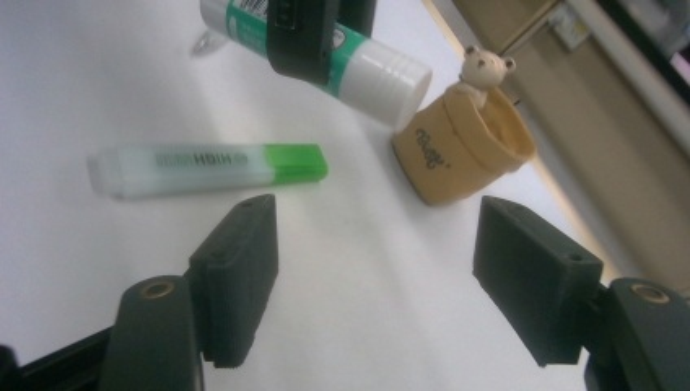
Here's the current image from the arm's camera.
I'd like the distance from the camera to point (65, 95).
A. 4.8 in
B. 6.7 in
B
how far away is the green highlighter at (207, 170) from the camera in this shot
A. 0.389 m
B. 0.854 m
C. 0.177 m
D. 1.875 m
C
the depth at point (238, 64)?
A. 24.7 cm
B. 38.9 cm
A
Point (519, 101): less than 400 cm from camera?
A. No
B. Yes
B
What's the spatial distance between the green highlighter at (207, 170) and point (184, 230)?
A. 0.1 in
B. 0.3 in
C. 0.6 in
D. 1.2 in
D
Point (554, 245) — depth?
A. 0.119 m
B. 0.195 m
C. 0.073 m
C
